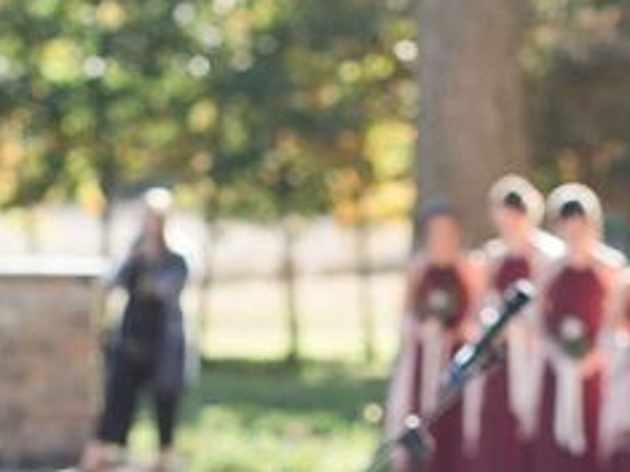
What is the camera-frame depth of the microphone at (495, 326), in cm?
663.7
